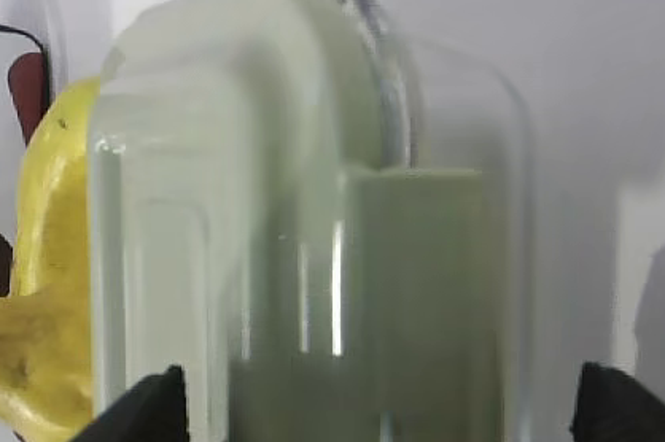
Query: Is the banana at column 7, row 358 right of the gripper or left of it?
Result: Left
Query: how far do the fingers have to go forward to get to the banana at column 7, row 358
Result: Approx. 95 mm
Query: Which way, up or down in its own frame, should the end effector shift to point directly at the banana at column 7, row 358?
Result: Down
